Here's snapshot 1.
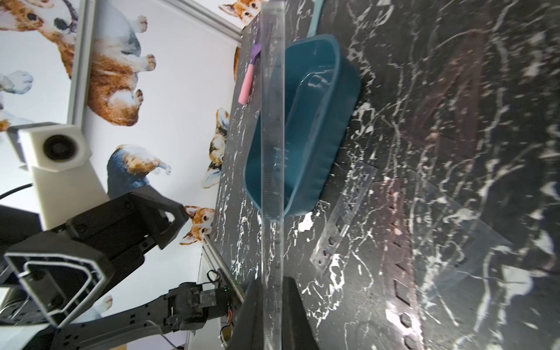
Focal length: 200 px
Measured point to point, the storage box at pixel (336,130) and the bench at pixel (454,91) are 0.12 m apart.
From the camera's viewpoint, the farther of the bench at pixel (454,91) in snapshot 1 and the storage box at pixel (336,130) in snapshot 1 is the storage box.
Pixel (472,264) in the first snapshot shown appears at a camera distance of 0.16 m.
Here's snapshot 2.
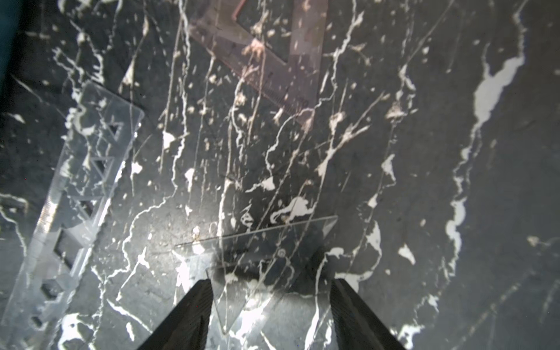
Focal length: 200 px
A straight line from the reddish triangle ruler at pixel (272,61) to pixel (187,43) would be 0.04 m long.
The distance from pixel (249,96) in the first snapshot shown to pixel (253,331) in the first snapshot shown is 0.59 m.
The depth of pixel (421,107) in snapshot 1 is 0.20 m.
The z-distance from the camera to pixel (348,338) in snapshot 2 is 0.06 m.
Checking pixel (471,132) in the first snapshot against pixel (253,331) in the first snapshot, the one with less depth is pixel (253,331) in the first snapshot.
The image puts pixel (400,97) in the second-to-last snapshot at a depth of 0.22 m.
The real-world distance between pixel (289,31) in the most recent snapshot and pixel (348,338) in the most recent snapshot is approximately 0.11 m.
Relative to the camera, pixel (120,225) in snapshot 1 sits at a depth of 0.20 m.
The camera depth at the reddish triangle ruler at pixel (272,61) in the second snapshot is 0.09 m.
